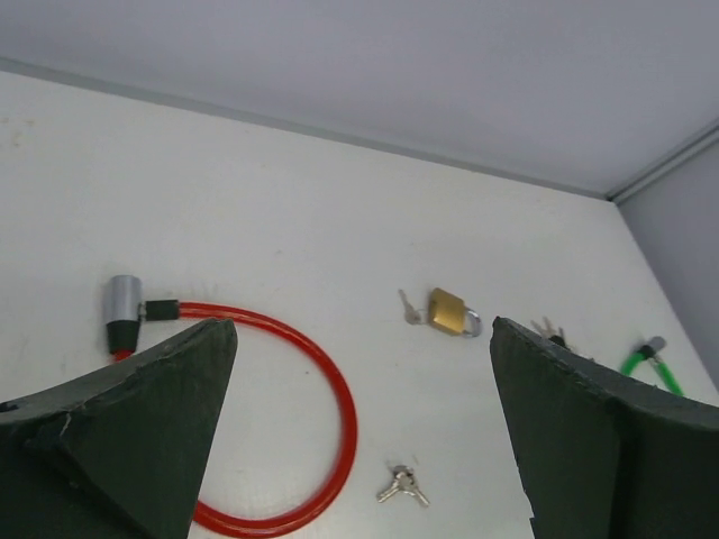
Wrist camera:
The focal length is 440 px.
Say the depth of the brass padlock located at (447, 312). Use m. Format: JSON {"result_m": 0.505}
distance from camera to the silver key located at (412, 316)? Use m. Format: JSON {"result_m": 0.497}
